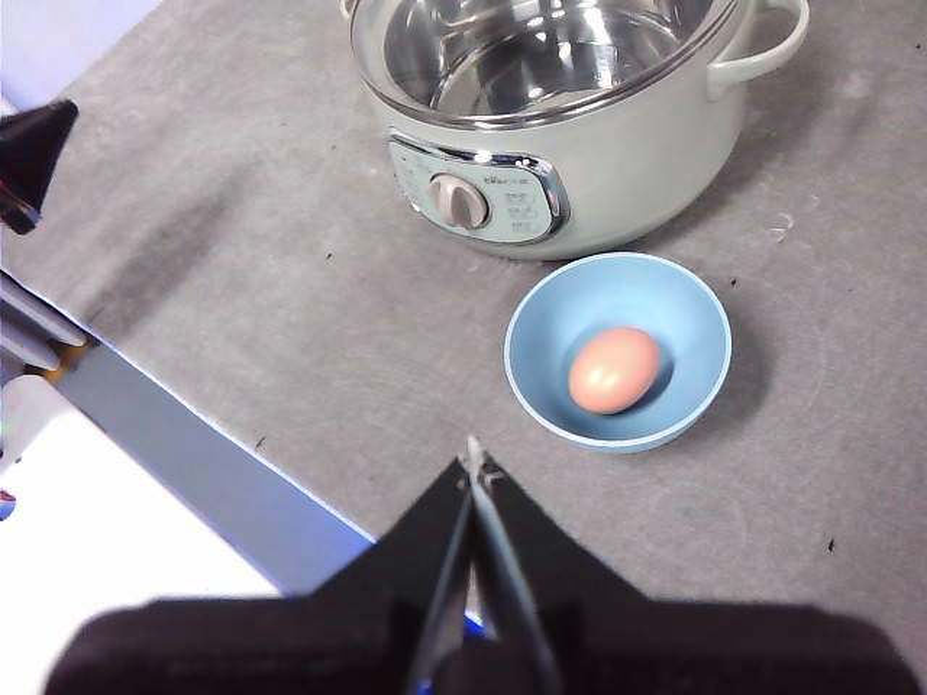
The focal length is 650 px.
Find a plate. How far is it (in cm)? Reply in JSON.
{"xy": [543, 326], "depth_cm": 39.1}
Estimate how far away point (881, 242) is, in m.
0.401
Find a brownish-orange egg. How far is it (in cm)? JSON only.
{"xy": [614, 369], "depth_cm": 36.3}
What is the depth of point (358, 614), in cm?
5.6
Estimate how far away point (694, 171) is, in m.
0.397
